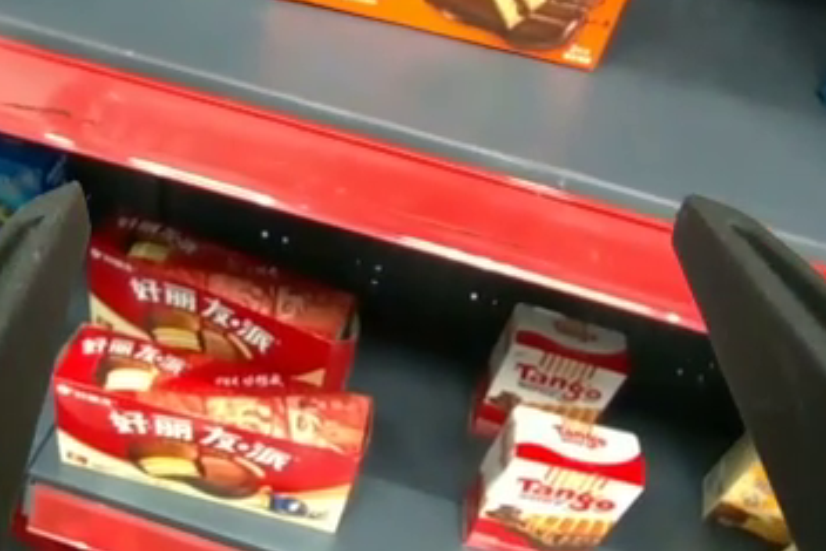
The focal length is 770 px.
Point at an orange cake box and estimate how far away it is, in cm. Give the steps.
Location: (557, 491)
Endpoints: (482, 472), (625, 509)
Span in the image = √((625 − 482)² + (509 − 472)²) = 148 px
True span ≈ 11.3 cm
Distance = focal length × true span / span in the image = 770 × 11.3 / 148 = 58.8 cm
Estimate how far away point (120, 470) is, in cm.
61.2
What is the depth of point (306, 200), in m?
0.324
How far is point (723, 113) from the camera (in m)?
0.379
